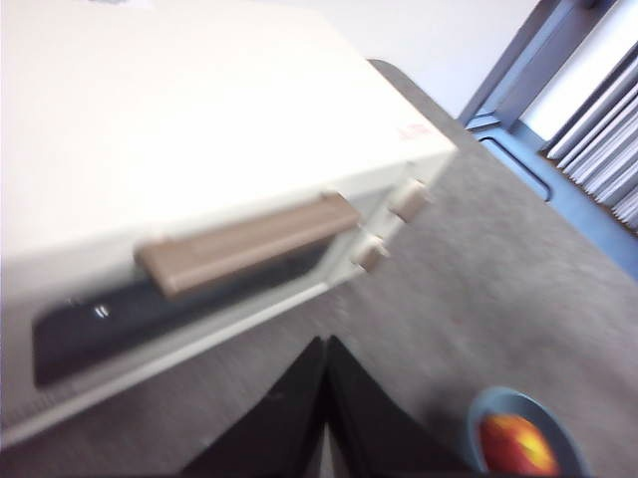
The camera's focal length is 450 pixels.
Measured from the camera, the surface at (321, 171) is 27.8 cm away.
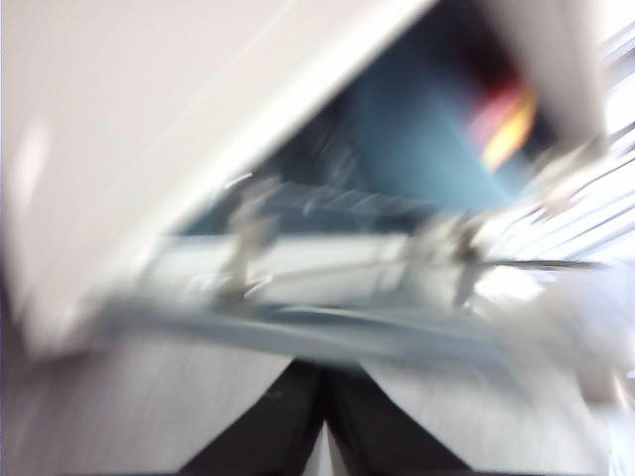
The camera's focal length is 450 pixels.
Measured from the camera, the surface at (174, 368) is 21.8 cm away.
